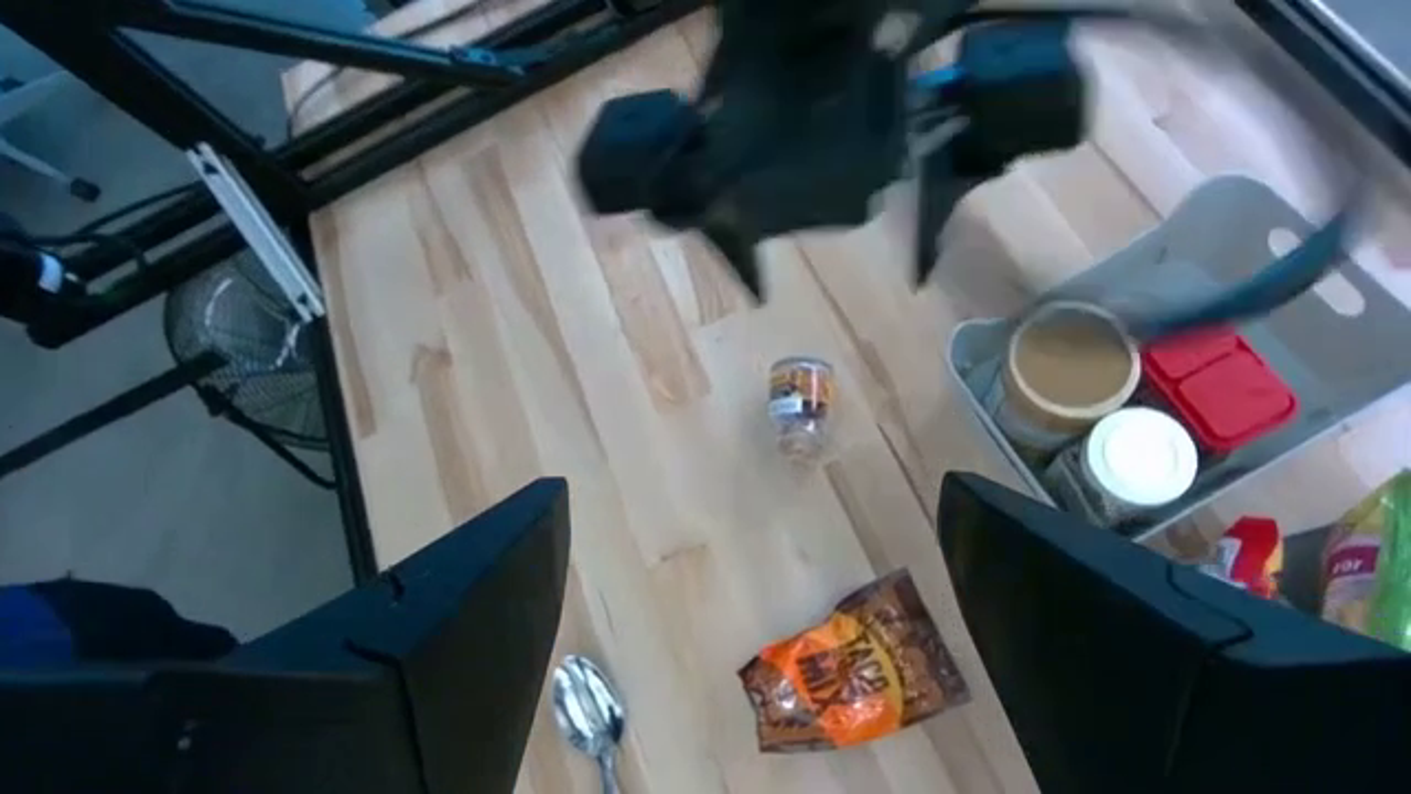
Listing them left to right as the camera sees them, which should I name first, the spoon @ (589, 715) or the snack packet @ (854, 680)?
The spoon.

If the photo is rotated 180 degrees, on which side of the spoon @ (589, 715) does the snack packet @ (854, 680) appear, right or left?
Left.

